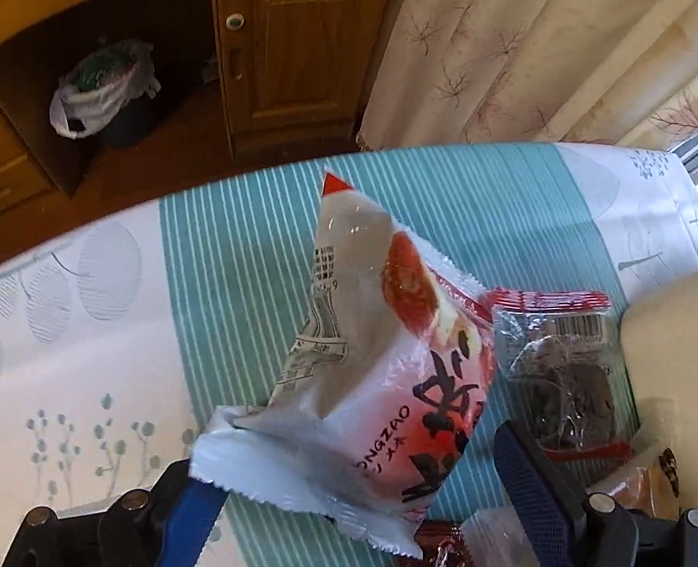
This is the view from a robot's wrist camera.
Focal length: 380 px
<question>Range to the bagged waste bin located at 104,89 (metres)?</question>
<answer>0.702 metres.</answer>
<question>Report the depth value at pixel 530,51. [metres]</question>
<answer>Roughly 0.308 metres from the viewpoint.</answer>
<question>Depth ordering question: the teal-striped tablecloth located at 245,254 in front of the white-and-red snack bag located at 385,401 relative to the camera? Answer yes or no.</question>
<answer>no</answer>
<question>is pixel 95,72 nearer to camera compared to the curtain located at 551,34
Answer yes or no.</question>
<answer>no</answer>
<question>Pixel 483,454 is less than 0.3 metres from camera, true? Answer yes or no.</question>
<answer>yes</answer>
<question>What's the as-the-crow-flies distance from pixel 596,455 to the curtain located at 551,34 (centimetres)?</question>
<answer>Looks like 37.2 centimetres.</answer>
